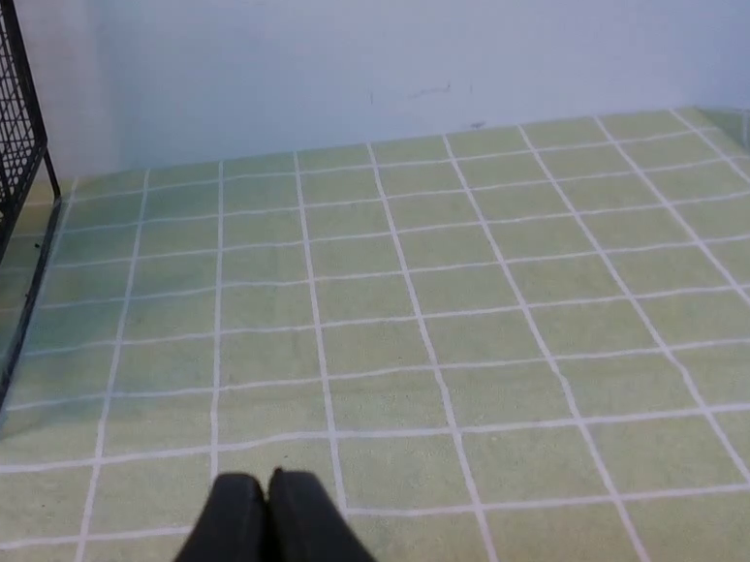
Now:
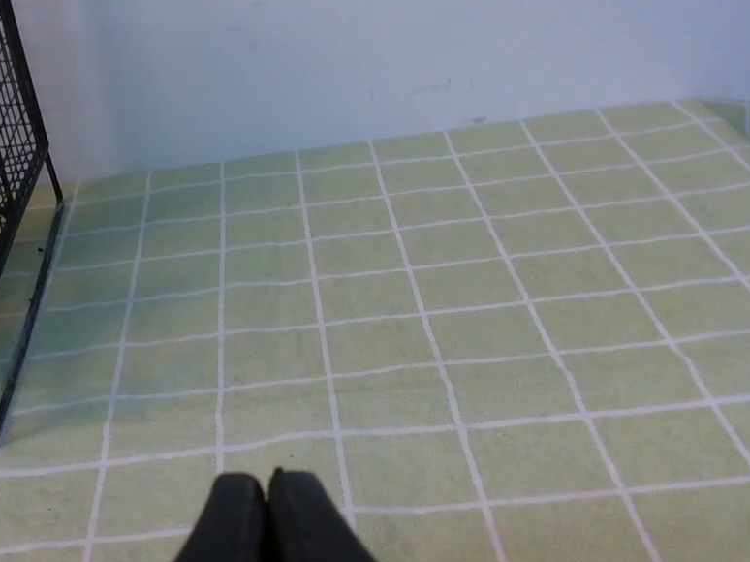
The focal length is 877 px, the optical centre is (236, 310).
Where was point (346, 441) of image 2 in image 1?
[341, 442]
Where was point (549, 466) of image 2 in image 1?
[543, 471]
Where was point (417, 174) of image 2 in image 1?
[415, 178]
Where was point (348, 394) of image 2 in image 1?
[343, 396]
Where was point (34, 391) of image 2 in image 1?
[29, 387]
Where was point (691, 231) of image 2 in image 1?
[687, 239]
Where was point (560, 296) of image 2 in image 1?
[556, 302]
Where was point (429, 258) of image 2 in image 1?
[426, 261]
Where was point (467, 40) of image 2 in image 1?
[468, 44]
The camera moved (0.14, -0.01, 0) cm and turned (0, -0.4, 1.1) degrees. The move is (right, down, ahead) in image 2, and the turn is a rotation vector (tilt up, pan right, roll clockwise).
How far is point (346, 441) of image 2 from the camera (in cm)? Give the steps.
In image 1: (341, 442)
Lens distortion: small
With the camera's turn undone = (341, 442) rotated by (0, 0.4, -1.1) degrees = (350, 440)
Shift in x = 350 - 346 = 4 px, too small to triangulate
Depth by eye ≈ 35.0 cm
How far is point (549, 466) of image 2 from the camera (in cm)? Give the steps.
In image 1: (543, 471)
Lens distortion: small
With the camera's turn undone = (543, 471) rotated by (0, 0.4, -1.1) degrees = (553, 465)
Shift in x = 553 - 549 = 4 px, too small to triangulate
Depth by eye ≈ 32.6 cm
